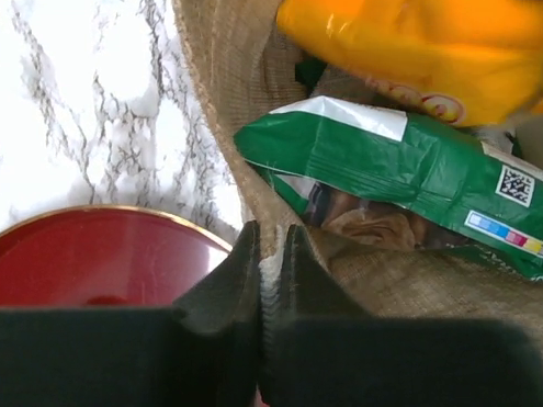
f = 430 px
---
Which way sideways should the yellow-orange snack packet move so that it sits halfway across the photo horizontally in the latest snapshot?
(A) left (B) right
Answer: A
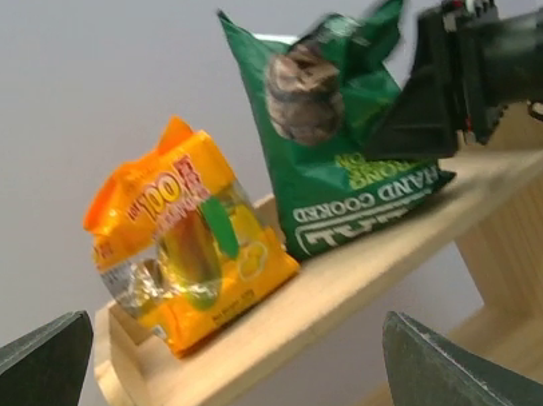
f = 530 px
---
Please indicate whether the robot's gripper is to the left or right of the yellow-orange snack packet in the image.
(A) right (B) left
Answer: A
